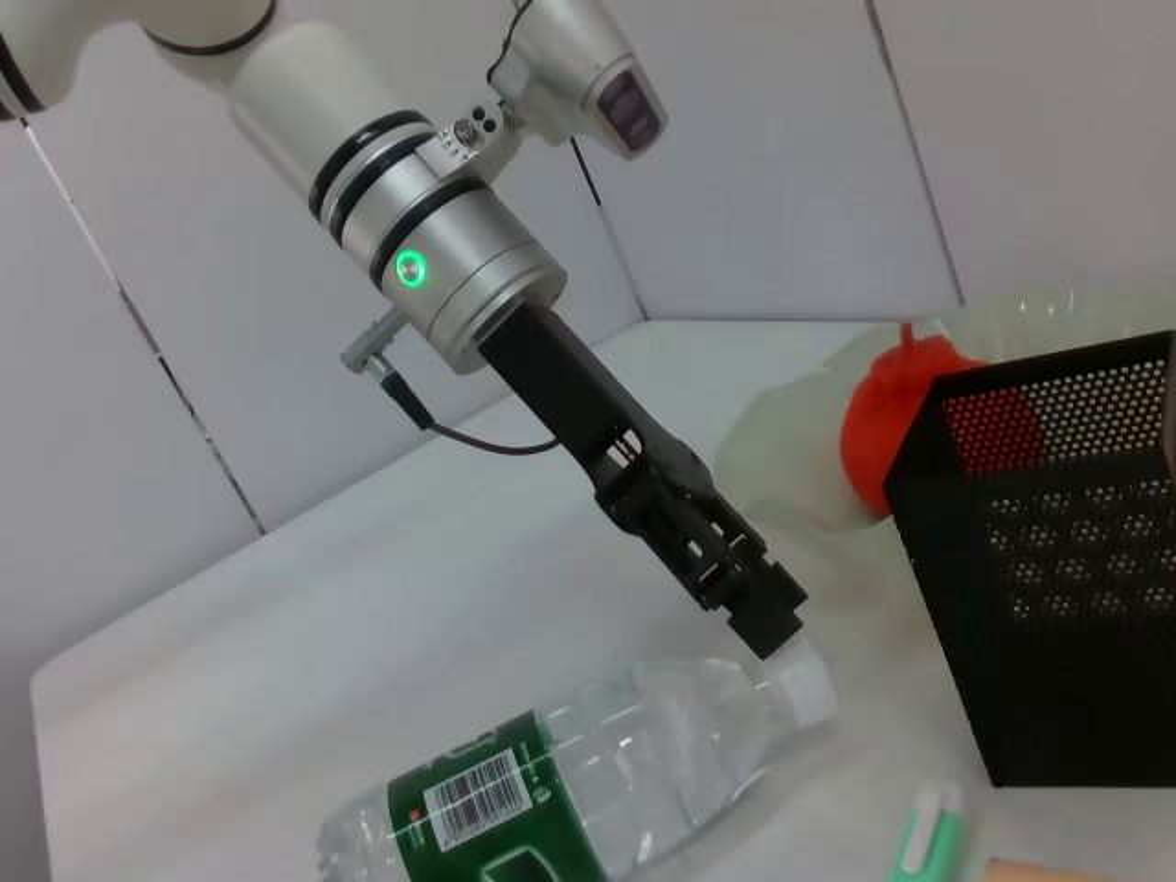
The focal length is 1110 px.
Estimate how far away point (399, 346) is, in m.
0.97
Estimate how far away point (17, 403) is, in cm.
84.7
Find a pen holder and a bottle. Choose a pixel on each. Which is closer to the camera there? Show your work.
Pen holder: at (1031, 491), depth ≈ 29.1 cm
Bottle: at (601, 780), depth ≈ 36.8 cm
Comparison: 29.1 < 36.8
Closer to the camera: pen holder
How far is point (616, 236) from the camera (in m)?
1.03
